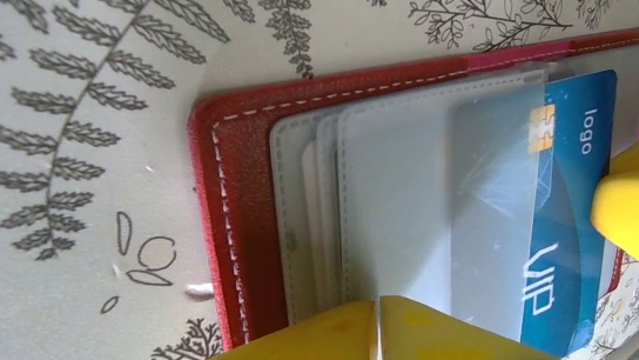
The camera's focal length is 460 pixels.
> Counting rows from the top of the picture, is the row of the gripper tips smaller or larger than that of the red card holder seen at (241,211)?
Larger.
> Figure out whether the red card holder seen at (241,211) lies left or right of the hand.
Left.
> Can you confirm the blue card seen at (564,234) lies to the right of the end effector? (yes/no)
Yes.
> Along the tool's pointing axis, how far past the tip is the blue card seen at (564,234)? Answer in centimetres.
About 3.4 centimeters.
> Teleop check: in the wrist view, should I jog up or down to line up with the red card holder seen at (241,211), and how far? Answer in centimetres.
Up 3.1 centimeters.
